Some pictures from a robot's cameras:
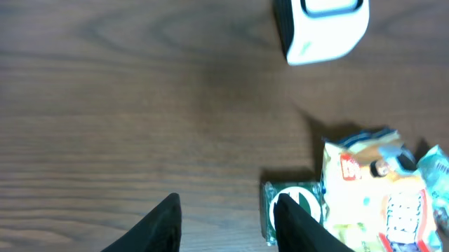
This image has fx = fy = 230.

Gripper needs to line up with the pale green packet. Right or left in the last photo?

Right.

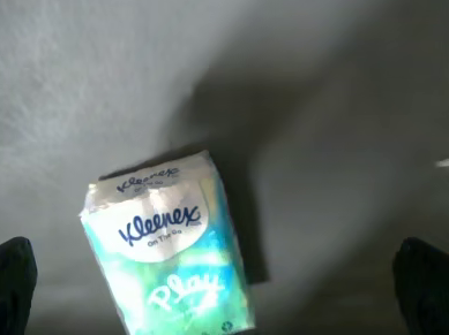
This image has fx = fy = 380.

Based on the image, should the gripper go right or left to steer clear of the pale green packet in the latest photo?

Right.

